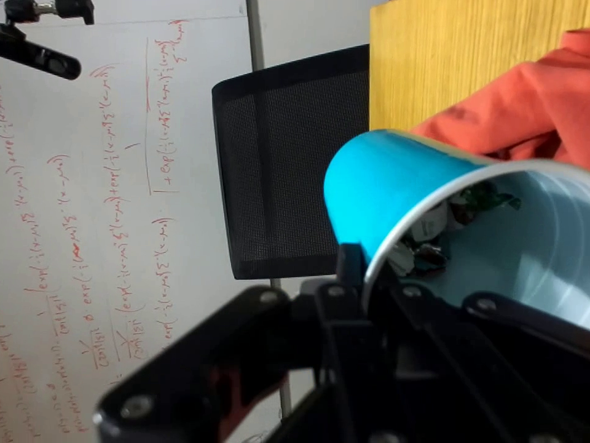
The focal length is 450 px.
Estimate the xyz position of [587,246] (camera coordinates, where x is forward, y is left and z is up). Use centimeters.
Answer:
(17.0, -10.6, -0.9)

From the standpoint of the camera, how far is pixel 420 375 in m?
0.100

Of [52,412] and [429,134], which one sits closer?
[429,134]

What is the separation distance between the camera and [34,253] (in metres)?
1.612

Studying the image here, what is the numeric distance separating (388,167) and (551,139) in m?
0.195

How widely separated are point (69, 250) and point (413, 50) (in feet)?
4.834

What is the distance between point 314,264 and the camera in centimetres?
97.3

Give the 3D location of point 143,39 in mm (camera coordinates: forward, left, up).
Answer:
(1457, 497, 595)

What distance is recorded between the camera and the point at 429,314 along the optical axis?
117mm

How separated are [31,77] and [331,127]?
1153 mm

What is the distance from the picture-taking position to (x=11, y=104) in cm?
146.5

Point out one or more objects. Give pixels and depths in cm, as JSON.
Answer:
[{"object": "tilted teal cup", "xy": [514, 253], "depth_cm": 20.0}]

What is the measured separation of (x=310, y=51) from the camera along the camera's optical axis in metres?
1.519

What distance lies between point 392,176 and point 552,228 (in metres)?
0.071

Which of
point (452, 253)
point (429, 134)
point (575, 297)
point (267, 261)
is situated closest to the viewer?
point (575, 297)

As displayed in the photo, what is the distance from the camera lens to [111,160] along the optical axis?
155.0 cm

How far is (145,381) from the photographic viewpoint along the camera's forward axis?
0.089 metres

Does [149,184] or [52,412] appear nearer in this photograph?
[149,184]
